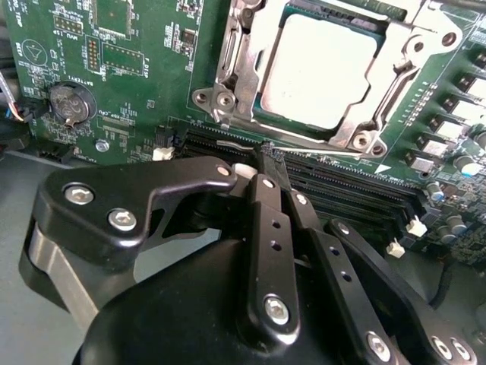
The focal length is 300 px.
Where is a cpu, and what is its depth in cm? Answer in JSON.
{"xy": [319, 68], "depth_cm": 12.7}
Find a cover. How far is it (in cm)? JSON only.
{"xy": [241, 72], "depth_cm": 13.3}
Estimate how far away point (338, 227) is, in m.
0.117
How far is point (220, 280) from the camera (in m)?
0.074
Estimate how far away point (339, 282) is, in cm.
8.0
